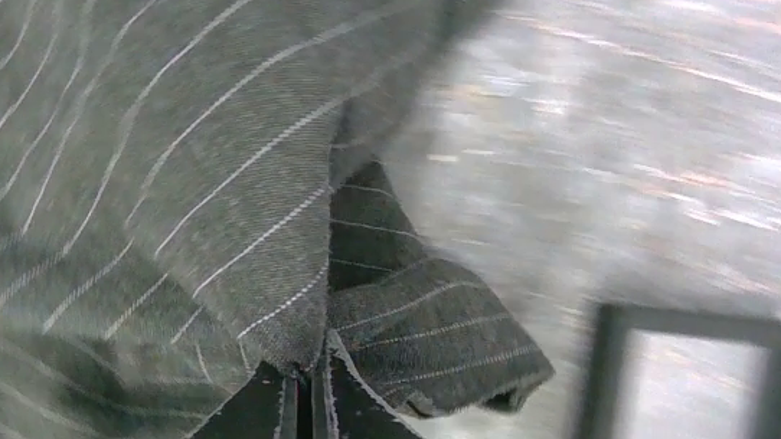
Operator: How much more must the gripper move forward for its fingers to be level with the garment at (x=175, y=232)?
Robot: 2.3 centimetres
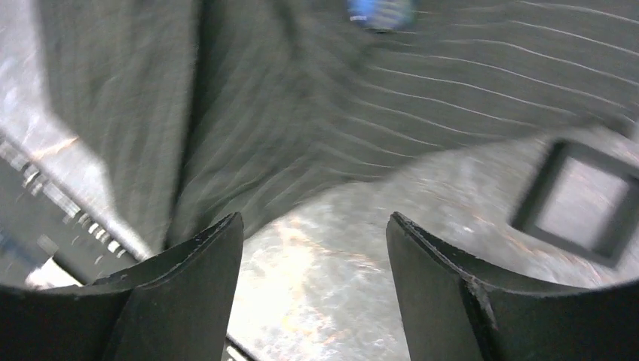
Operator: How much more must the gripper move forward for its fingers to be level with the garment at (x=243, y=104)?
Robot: 11.4 centimetres
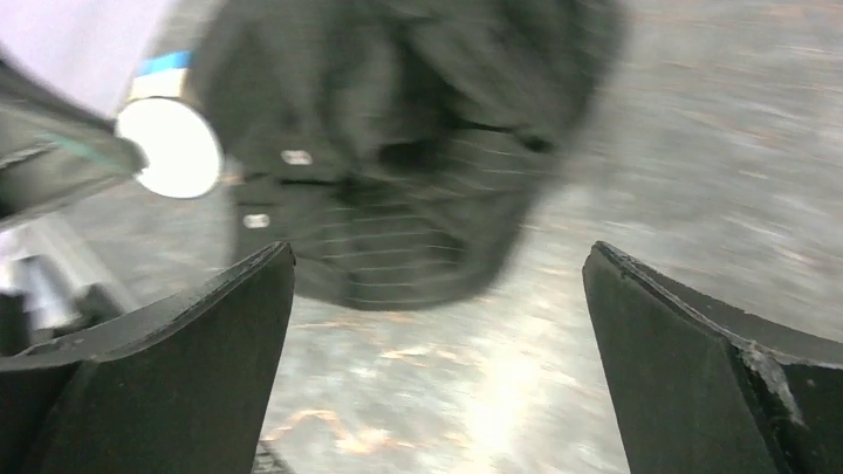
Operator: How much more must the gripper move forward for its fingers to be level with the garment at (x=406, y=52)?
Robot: 16.6 centimetres
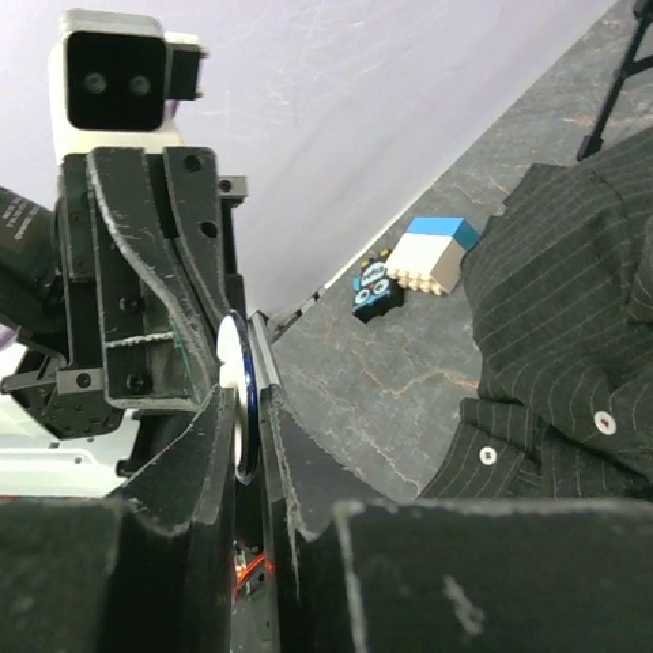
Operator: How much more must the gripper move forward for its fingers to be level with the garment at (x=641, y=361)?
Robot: 8.7 centimetres
